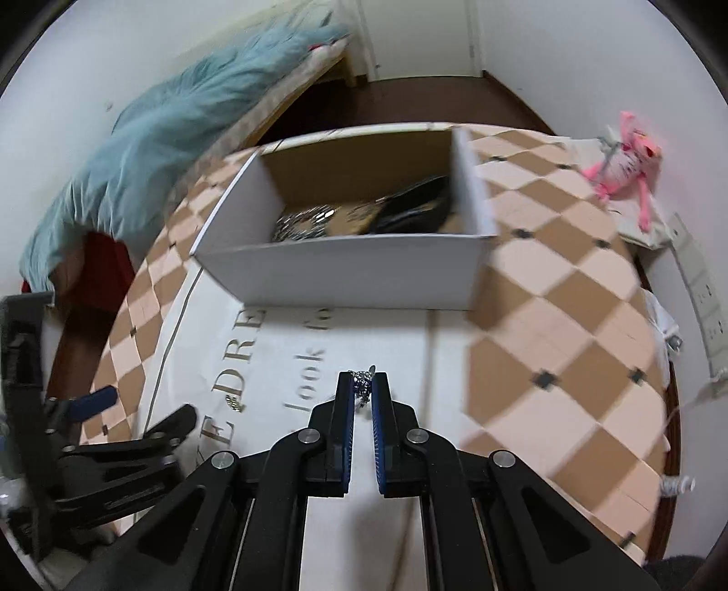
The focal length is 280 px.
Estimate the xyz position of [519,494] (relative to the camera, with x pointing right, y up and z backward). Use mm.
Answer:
(36, -42, -46)

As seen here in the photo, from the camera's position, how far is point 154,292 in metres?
0.26

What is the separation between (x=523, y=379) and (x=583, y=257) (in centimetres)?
12.2

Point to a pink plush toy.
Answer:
(626, 157)

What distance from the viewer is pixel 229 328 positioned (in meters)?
0.21

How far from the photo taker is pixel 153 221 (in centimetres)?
34.3

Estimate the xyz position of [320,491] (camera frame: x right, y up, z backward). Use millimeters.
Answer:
(-11, -48, -62)

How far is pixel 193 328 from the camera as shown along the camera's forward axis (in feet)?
0.71

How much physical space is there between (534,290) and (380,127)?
0.30 metres

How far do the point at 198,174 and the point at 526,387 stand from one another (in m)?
0.61

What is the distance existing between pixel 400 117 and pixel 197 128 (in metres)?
1.18

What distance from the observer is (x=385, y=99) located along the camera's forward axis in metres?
1.42

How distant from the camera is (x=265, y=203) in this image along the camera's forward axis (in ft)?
0.76

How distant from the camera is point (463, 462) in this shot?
0.06m

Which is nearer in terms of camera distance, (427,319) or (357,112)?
(427,319)

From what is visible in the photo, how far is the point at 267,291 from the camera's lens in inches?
7.42

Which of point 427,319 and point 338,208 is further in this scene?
point 338,208

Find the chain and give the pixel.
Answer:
[363,381]

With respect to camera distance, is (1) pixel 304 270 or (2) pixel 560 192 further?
(2) pixel 560 192

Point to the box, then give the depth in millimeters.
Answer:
(346, 268), 153 millimeters
